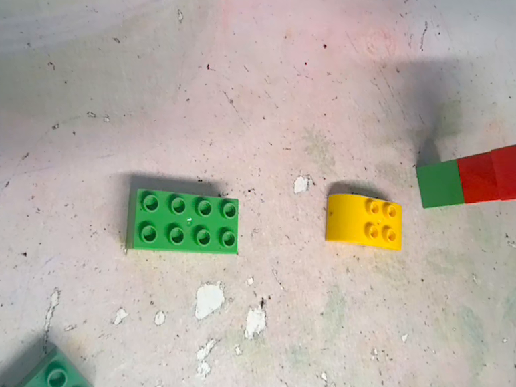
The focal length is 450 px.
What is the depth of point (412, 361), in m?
0.34
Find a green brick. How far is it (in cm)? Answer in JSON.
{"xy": [192, 224], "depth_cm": 26.0}
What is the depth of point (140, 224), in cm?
24.8
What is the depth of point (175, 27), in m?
0.30
